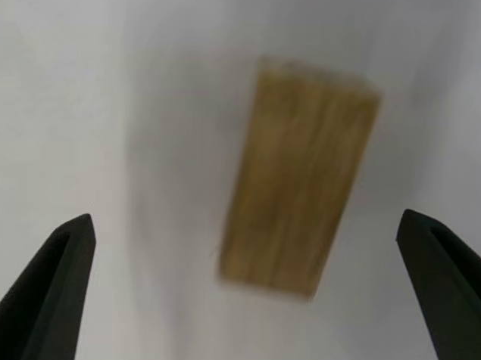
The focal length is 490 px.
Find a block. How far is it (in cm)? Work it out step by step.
Location: (300, 177)
Edge pixels: (239, 166), (350, 192)
Span in pixels = sqrt((350 - 239)**2 + (192 - 166)**2) = 114 px
Real span ~ 2.8 cm
Distance = focal length * real span / span in pixels = 490 * 2.8 / 114 = 12.0 cm
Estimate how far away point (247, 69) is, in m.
0.137
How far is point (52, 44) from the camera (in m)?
0.136
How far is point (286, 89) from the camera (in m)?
0.109
